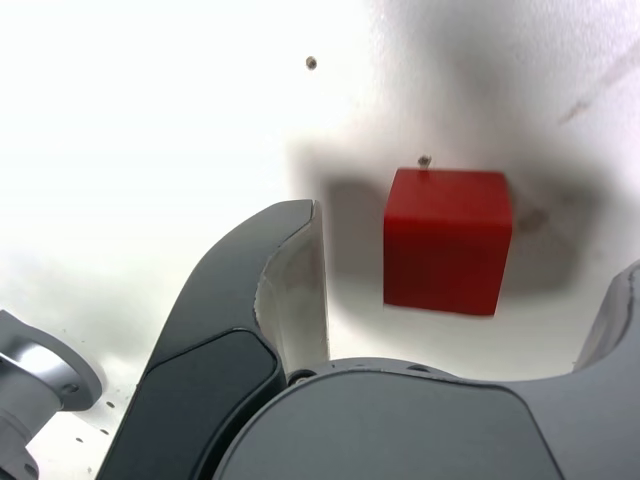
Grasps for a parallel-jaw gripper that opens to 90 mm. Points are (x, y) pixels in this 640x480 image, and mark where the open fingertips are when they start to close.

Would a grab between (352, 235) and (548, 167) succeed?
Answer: Yes

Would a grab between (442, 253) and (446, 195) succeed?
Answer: No

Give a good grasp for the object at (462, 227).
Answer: [[367, 219], [526, 233]]

